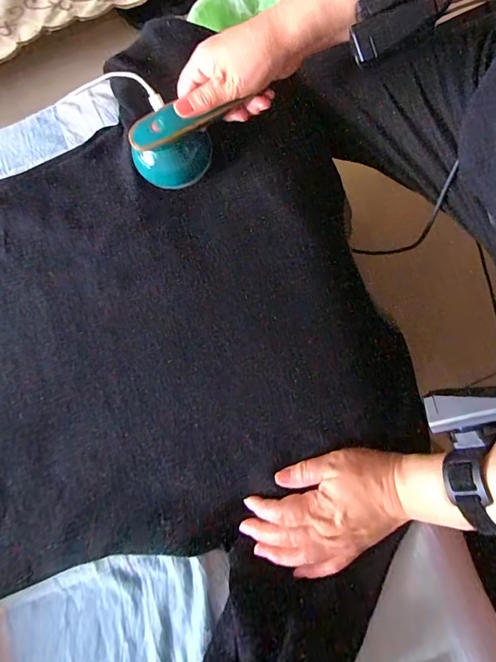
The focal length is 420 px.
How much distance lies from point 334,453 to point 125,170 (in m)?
0.355

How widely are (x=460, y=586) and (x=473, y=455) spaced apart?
0.176 metres

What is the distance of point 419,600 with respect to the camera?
0.442 m

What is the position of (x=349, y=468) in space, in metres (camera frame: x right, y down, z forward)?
(0.097, 0.110, 0.405)

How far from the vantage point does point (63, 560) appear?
0.474 metres

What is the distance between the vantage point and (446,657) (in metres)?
0.432

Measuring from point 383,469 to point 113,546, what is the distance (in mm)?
262

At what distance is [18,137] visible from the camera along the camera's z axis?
47.2 cm

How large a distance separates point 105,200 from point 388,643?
49.7cm

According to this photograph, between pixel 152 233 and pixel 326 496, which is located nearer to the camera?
pixel 326 496

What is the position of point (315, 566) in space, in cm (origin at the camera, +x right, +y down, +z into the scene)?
(6.8, 19.5, 43.1)

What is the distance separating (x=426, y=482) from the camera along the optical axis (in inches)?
14.47

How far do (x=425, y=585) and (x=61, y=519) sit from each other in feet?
1.130

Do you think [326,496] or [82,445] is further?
[82,445]

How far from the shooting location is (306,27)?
29.8 cm

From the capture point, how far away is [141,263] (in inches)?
18.55

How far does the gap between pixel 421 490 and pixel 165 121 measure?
38.7 cm

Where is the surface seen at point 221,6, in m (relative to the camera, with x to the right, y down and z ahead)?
(-0.053, -0.685, 0.760)

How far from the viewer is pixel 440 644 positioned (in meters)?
0.435

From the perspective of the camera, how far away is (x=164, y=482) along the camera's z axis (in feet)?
1.513
